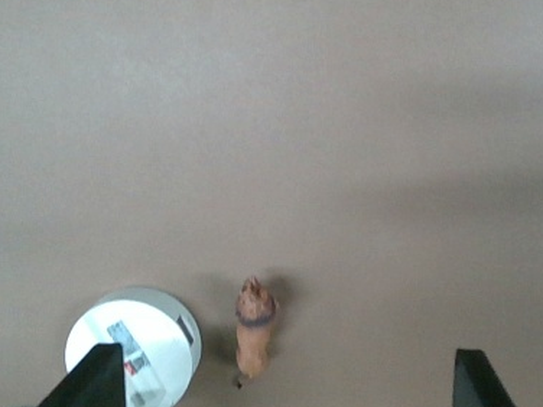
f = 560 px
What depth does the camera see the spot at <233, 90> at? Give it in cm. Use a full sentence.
The z-distance from the camera to the spot at <233, 90> is 50.4 centimeters.
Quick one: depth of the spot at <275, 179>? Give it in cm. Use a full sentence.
Measured from the camera, the spot at <275, 179> is 51.8 centimeters away.
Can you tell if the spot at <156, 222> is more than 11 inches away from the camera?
yes
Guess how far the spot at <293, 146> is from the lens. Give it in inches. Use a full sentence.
Seen from the camera, the spot at <293, 146> lies at a depth of 20.0 inches.
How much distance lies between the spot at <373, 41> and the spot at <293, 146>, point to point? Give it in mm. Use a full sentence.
Measured in 3D, the distance from the spot at <373, 41> to the spot at <293, 146> is 118 millimeters.
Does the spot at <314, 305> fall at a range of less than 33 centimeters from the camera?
no
